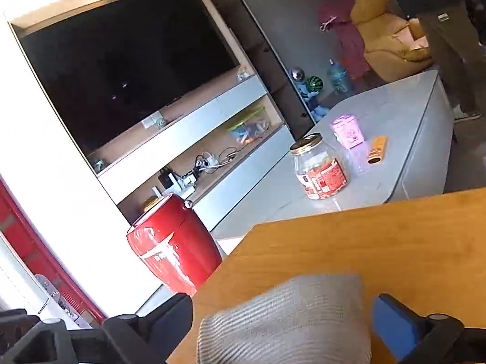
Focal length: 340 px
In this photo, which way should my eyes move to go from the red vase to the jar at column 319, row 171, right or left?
right

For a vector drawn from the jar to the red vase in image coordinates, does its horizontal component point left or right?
left

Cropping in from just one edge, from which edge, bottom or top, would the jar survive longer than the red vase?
bottom

